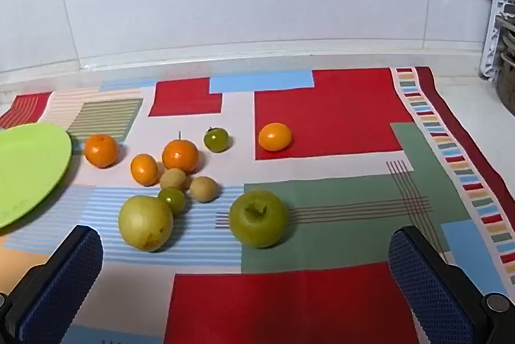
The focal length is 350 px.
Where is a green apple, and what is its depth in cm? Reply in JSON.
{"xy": [258, 215], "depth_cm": 27.1}
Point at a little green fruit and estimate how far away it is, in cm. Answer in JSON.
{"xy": [217, 139], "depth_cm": 39.5}
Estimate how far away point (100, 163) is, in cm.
37.9
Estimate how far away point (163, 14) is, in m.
0.505
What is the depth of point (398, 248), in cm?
9.9
